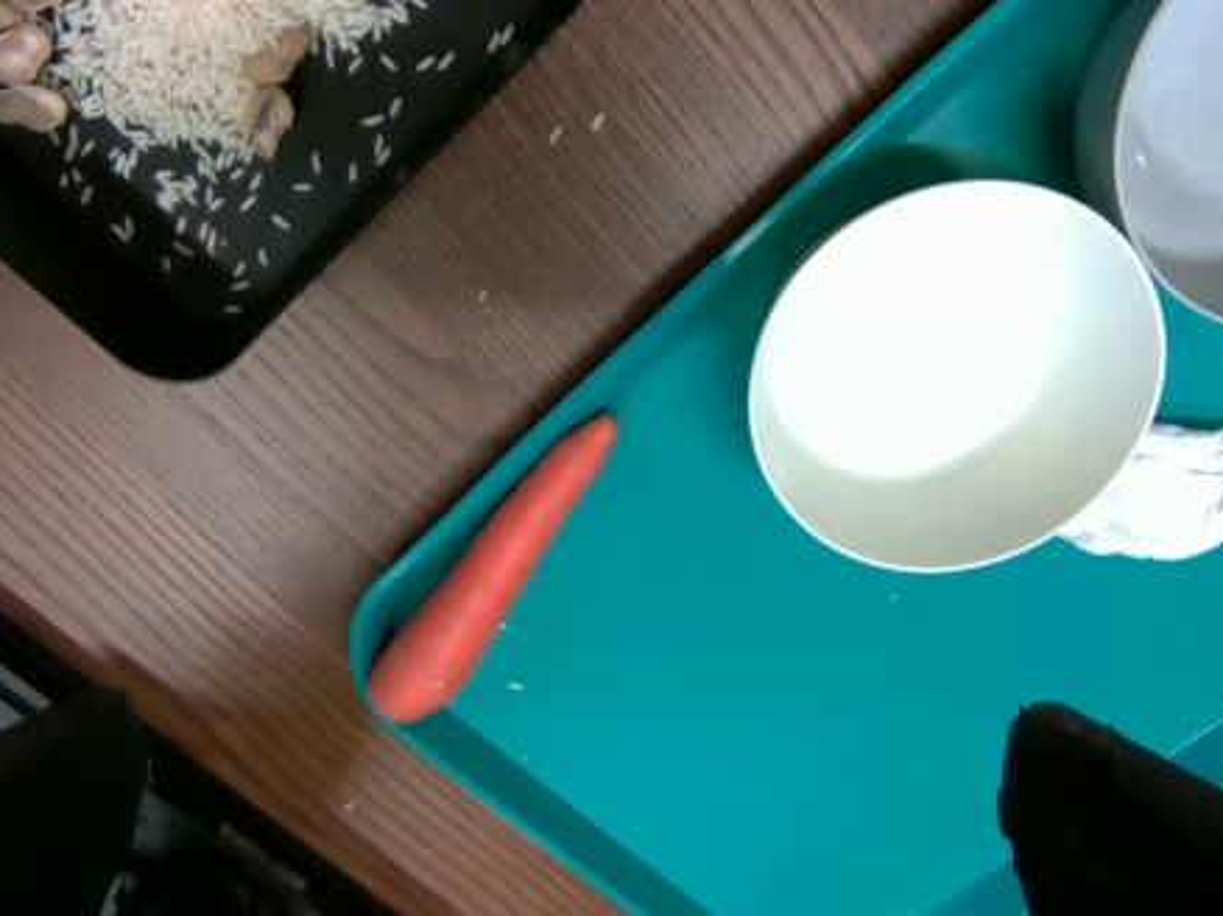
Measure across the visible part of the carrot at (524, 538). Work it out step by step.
Physical size ≈ 13.4 cm
Edges: (386, 717), (615, 421)
Apparent size = √((615 − 386)² + (717 − 421)²) = 374 px
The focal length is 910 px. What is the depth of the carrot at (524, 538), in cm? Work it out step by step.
Depth = focal length × physical size / apparent size = 910 × 13.4 / 374 = 32.6 cm
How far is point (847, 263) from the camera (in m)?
0.282
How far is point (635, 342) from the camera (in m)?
0.292
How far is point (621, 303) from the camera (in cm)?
30.4
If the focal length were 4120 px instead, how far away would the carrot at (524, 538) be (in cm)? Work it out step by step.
Depth = focal length × physical size / apparent size = 4120 × 13.4 / 374 = 147.6 cm
